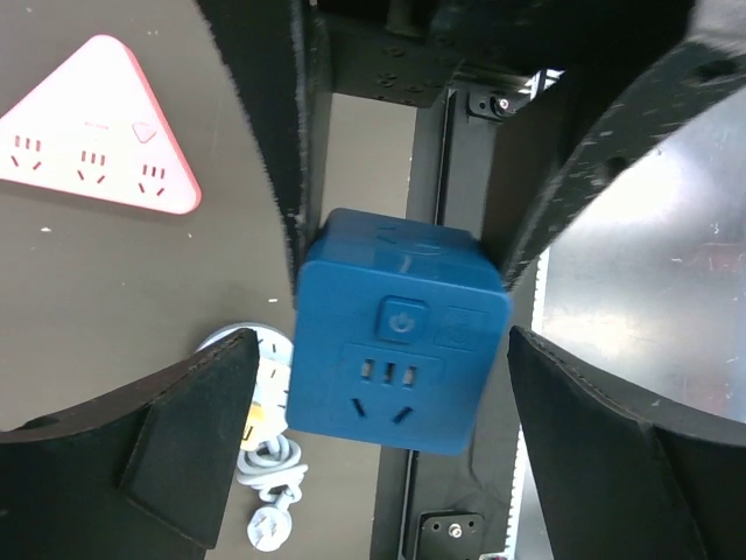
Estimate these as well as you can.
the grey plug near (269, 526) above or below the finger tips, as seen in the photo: below
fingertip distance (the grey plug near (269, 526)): 338 mm
